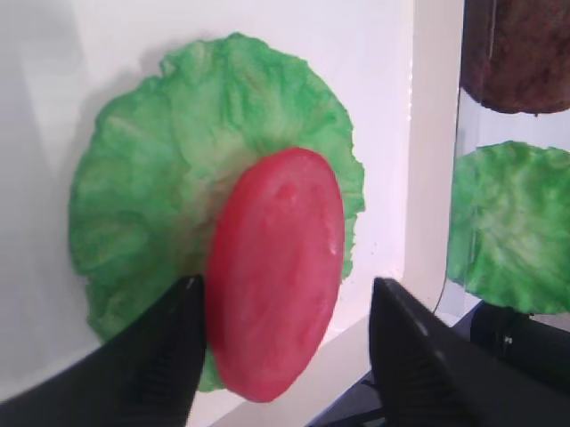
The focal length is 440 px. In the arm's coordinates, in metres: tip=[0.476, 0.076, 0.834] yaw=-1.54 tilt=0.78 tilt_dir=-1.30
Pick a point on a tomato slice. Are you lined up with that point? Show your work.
Tomato slice: pixel (278, 268)
Where the gripper would land if lowered vertically: (270, 286)
Error right in the picture ≈ 0.004 m
Error up in the picture ≈ 0.004 m
Picture right, in the arm's axes = (cos(yaw), sin(yaw)) = (cos(-1.54), sin(-1.54)) = (0.031, -1.000)
Picture up, in the arm's axes = (-sin(yaw), cos(yaw)) = (1.000, 0.031)
Move = error right · picture right + error up · picture up = 0.004 · (0.031, -1.000) + 0.004 · (1.000, 0.031) = (0.004, -0.004) m
Goal = tip + move = (0.476, 0.076) + (0.004, -0.004) = (0.480, 0.072) m
Distance to move = √(0.004² + (-0.004)²) = 0.006 m
Lined up (within 0.02 m)? 0.006 < 0.02, so yes
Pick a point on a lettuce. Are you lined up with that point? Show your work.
Lettuce: pixel (179, 170)
Where the gripper would land if lowered vertically: (270, 286)
Error right in the picture ≈ -0.013 m
Error up in the picture ≈ 0.032 m
Picture right, in the arm's axes = (cos(yaw), sin(yaw)) = (cos(-1.54), sin(-1.54)) = (0.031, -1.000)
Picture up, in the arm's axes = (-sin(yaw), cos(yaw)) = (1.000, 0.031)
Move = error right · picture right + error up · picture up = -0.013 · (0.031, -1.000) + 0.032 · (1.000, 0.031) = (0.032, 0.014) m
Goal = tip + move = (0.476, 0.076) + (0.032, 0.014) = (0.508, 0.090) m
Distance to move = √(0.032² + 0.014²) = 0.035 m
Lined up (within 0.02 m)? 0.035 ≥ 0.02, so no
